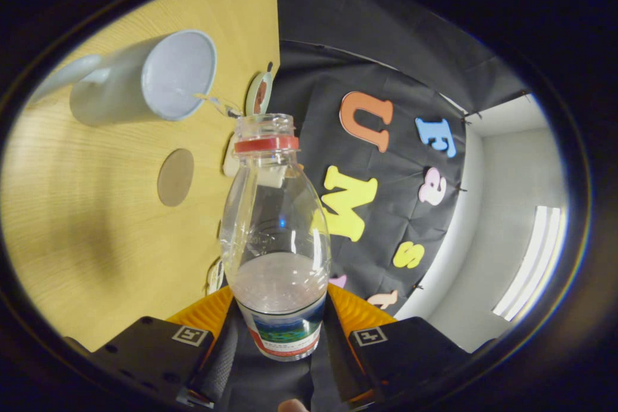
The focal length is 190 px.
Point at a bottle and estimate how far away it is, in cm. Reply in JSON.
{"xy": [274, 231], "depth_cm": 8.6}
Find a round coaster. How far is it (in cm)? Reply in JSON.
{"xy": [177, 170], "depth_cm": 31.1}
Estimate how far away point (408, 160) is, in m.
0.881
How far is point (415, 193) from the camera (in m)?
0.926
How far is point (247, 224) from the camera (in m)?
0.087
